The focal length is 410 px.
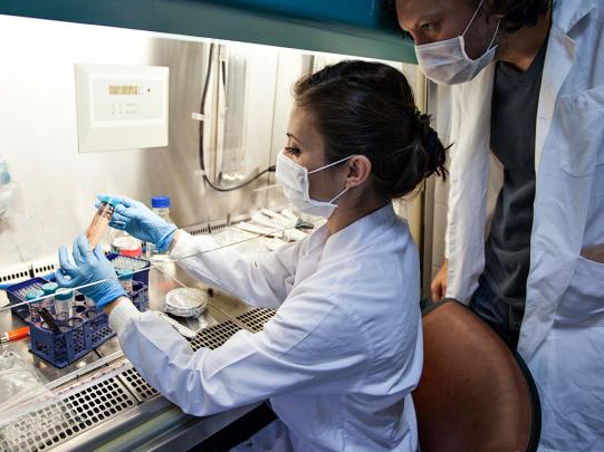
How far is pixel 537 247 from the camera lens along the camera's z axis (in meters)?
1.13

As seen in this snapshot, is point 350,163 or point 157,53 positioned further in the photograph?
point 157,53

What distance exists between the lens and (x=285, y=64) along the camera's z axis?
5.26 feet

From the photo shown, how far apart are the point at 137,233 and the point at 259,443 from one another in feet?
2.17

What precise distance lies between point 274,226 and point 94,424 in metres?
1.00

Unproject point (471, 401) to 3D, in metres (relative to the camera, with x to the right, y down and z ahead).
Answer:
(0.40, 0.41, 1.05)

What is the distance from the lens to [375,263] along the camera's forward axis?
0.92 meters

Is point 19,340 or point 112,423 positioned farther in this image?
point 19,340

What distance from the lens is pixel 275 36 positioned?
79 centimetres

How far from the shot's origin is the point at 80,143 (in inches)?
46.4

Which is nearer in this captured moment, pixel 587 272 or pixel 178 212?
pixel 587 272

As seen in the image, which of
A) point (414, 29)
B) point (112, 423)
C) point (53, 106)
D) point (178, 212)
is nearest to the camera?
point (112, 423)

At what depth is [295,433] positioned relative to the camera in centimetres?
102

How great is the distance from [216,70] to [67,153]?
0.57m

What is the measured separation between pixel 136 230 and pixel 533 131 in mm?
1174

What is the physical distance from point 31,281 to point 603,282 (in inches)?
57.8

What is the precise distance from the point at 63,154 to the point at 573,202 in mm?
1424

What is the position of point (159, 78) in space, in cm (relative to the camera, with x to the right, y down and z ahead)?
(-46, -48, 128)

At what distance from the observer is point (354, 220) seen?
3.31ft

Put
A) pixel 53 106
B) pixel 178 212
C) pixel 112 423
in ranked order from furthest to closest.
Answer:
1. pixel 178 212
2. pixel 53 106
3. pixel 112 423

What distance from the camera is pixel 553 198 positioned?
1.09 metres

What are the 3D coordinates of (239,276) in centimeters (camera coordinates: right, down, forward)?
(-19, 15, 121)

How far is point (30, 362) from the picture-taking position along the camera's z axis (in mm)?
921
